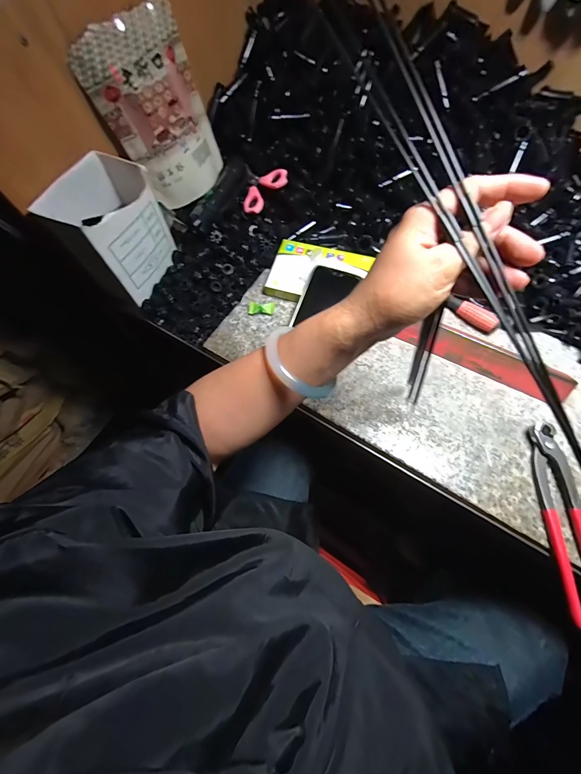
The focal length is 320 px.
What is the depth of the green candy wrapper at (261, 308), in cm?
46.8
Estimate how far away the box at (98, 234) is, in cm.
44.7
